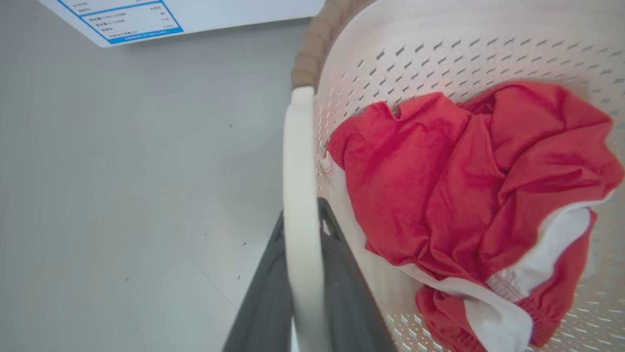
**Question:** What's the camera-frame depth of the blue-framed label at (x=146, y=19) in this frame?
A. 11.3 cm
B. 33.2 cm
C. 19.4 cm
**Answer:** C. 19.4 cm

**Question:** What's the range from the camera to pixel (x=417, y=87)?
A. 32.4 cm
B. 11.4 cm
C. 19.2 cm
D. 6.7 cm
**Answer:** C. 19.2 cm

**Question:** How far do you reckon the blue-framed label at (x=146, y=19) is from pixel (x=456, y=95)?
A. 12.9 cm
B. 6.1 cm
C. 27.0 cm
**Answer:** C. 27.0 cm

